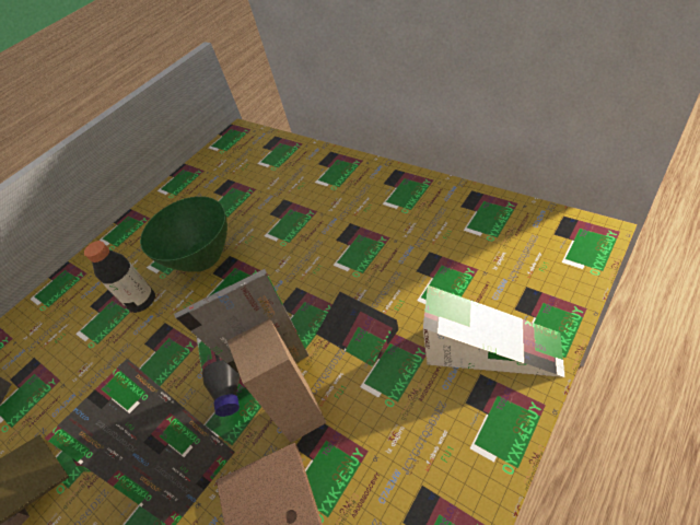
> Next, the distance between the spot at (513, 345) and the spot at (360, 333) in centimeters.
20 centimetres
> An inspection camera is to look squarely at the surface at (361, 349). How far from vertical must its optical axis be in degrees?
21°
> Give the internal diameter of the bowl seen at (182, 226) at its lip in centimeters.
14 centimetres
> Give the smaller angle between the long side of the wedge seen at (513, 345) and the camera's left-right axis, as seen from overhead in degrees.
11°
